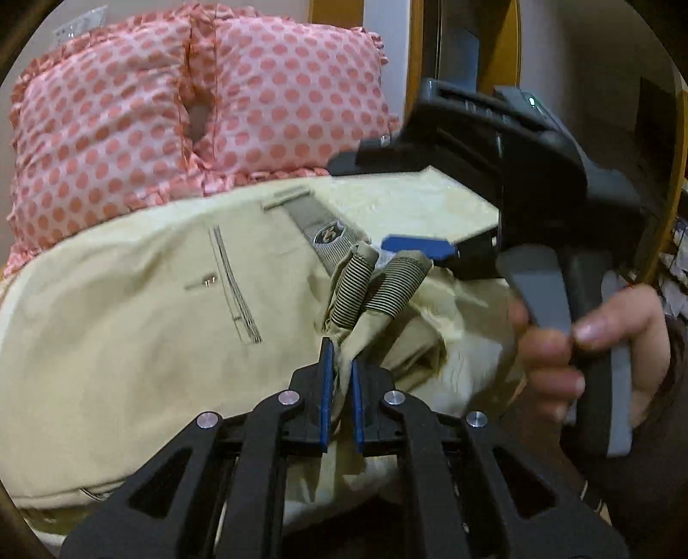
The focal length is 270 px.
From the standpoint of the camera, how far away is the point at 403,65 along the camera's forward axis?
63.3cm

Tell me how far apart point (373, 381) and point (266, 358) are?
6.4 cm

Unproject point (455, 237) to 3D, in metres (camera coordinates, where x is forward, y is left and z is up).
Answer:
(0.278, -0.127, 0.049)

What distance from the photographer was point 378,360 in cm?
12.2

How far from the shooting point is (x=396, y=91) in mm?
685

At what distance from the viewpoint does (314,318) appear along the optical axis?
0.498 feet

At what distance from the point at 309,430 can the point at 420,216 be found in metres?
0.30

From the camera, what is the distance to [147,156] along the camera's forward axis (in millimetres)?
320

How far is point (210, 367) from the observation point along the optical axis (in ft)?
0.40

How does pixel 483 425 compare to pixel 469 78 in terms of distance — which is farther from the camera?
pixel 469 78

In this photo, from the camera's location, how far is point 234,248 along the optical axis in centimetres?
19.3

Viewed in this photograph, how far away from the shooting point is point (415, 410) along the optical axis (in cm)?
7.2

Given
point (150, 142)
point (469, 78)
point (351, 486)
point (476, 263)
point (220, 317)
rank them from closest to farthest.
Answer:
point (351, 486), point (220, 317), point (476, 263), point (150, 142), point (469, 78)

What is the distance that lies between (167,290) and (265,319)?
0.266 feet

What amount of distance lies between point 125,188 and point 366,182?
0.42 meters

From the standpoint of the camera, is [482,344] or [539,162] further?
[482,344]

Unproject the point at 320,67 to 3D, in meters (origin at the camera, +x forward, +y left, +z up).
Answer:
(0.389, 0.045, 0.414)

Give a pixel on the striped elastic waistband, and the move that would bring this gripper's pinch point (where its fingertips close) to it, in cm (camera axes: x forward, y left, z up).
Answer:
[379, 288], offset (-0.7, -1.7, 3.1)
